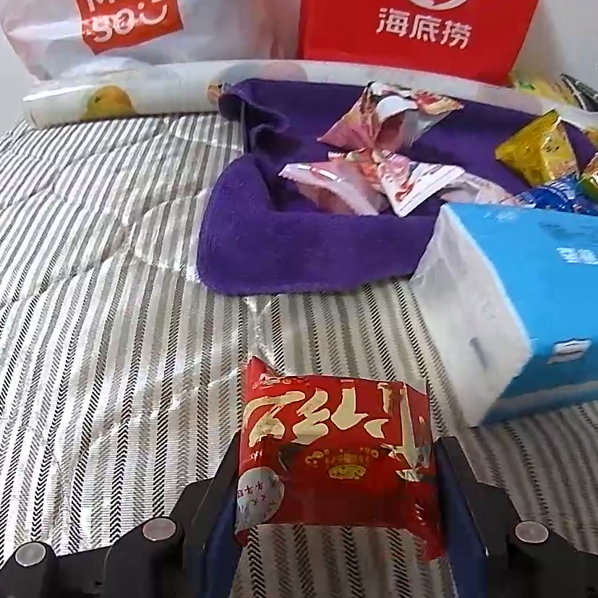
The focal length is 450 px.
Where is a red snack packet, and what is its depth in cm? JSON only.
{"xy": [330, 452], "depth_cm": 9.6}
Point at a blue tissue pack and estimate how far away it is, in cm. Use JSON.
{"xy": [544, 308], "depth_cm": 14.9}
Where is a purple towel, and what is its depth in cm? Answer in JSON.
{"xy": [266, 239], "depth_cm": 19.6}
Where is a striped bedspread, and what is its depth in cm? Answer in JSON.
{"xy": [49, 377], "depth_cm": 16.2}
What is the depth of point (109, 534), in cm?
12.7
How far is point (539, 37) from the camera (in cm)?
47.7
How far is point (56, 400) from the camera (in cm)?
15.7
